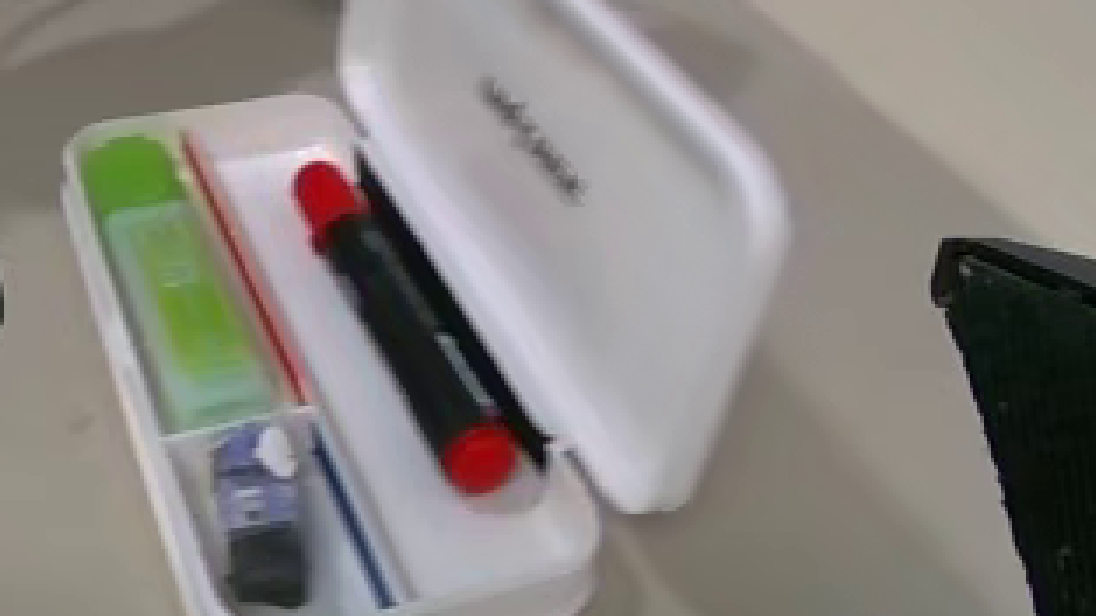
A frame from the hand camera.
If the gripper were directly over the green marker seen at column 208, row 369 but should be over the red marker seen at column 425, row 355, which way should it shift to correct the error, right or left? Answer: right
After turning the printed photo 180 degrees, which side of the red marker seen at column 425, row 355 is the green marker seen at column 208, row 369 on, left or right? Answer: right
